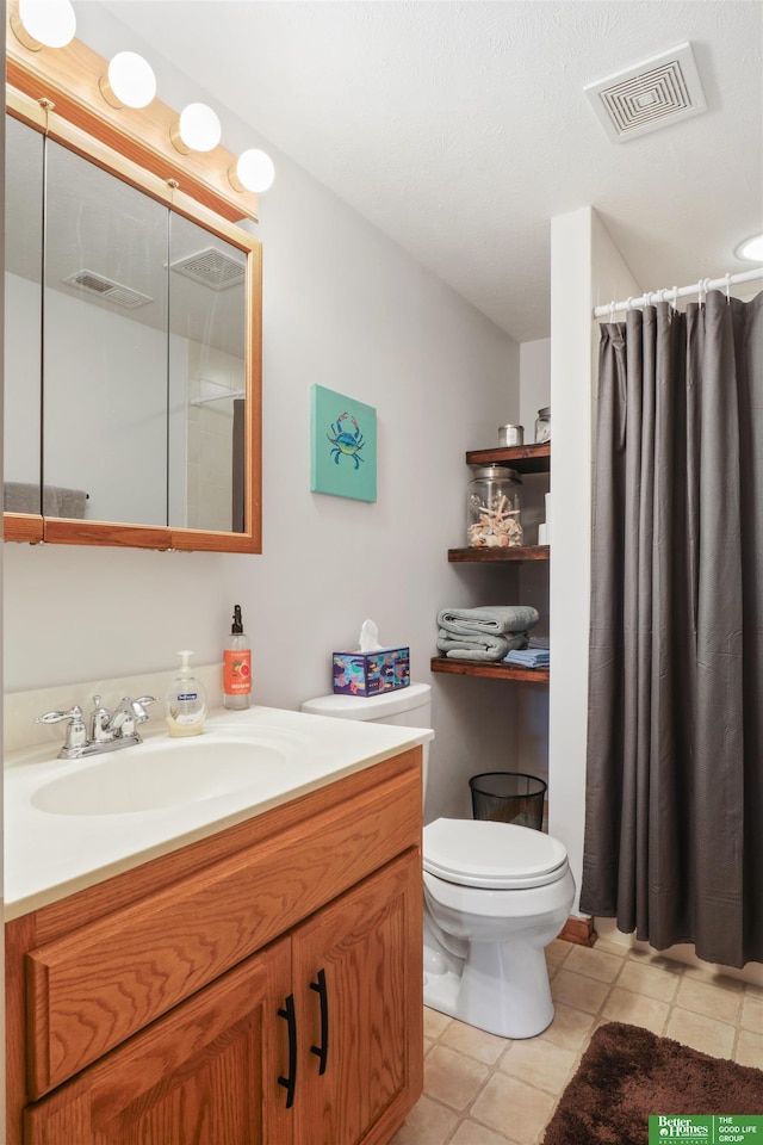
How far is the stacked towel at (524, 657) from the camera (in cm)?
242.4
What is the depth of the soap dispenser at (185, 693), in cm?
137.0
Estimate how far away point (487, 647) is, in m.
2.518
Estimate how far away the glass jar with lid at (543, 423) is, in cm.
264.1
